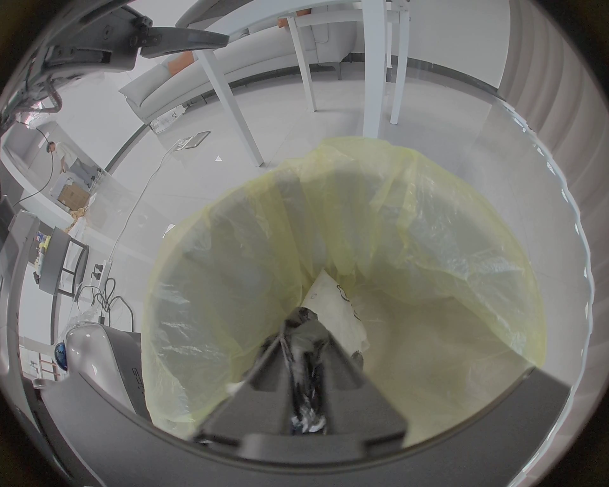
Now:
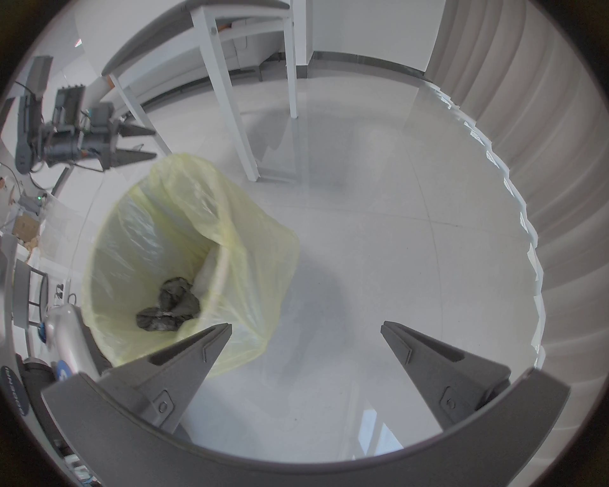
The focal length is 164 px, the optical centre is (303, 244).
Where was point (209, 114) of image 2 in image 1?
[286, 109]
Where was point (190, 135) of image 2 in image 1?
[267, 129]
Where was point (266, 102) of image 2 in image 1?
[352, 102]
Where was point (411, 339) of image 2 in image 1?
on the gripper
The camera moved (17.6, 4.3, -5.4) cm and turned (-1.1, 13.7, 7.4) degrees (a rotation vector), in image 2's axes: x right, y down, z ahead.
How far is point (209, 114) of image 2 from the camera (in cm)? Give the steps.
Match in image 1: (286, 109)
Lens distortion: too large to triangulate
Depth ≈ 64.0 cm
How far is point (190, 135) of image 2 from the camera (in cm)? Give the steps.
Match in image 1: (267, 129)
Lens distortion: too large to triangulate
Depth ≈ 56.9 cm
